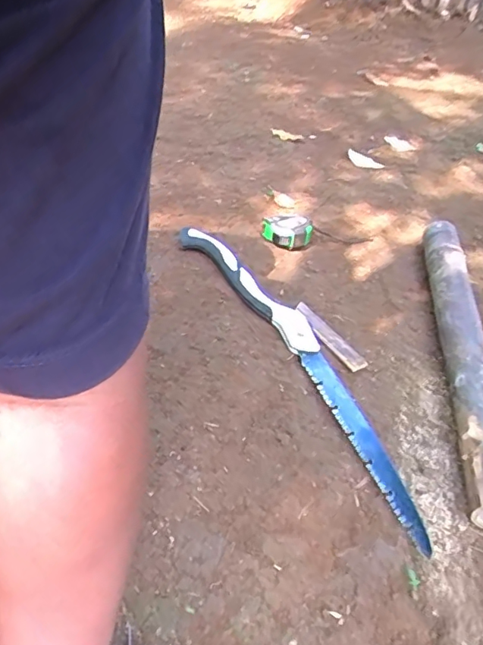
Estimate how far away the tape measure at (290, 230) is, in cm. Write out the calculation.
Opposite edges: (261, 232), (313, 232)
Real span ≈ 9.2 cm
Span in pixels = 313 - 261 = 52 px
Focal length ≈ 510 px
Distance = focal length × real span / span in pixels = 510 × 9.2 / 52 = 90.2 cm
